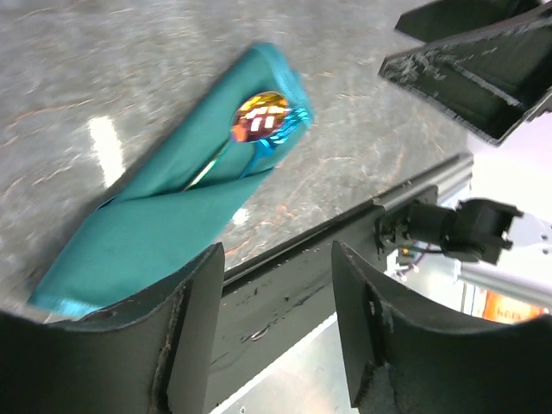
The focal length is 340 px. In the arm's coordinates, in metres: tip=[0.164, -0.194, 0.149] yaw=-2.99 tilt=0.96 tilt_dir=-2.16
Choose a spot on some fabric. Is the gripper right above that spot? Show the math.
Fabric: pixel (141, 236)
Going straight down, the gripper lands at: (157, 207)
Gap right in the picture ≈ -0.013 m
Gap up in the picture ≈ -0.018 m
Picture right, in the arm's axes = (cos(yaw), sin(yaw)) = (cos(-2.99), sin(-2.99)) = (-0.989, -0.151)
Picture up, in the arm's axes = (-sin(yaw), cos(yaw)) = (0.151, -0.989)
Move = gap right × picture right + gap up × picture up = -0.013 × (-0.989, -0.151) + (-0.018) × (0.151, -0.989) = (0.010, 0.020) m
Target = tip + move = (0.164, -0.194) + (0.010, 0.020) = (0.174, -0.174) m
Length of the move = √(0.010² + 0.020²) = 0.022 m
Lined up (within 0.02 m)? 0.022 ≥ 0.02, so no
